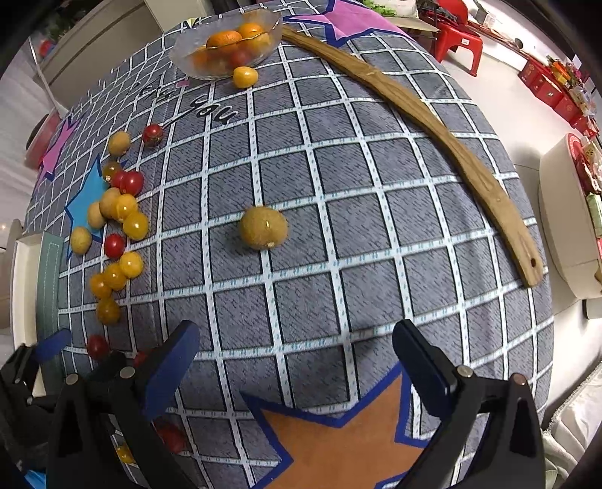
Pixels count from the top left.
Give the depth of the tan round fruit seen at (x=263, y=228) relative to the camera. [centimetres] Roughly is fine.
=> Approximately 12 cm
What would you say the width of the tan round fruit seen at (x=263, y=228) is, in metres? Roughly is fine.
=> Approximately 0.03 m
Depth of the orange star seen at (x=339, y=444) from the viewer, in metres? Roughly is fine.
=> Approximately 0.11 m
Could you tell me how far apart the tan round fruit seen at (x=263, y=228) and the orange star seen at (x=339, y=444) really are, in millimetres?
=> Approximately 142 mm
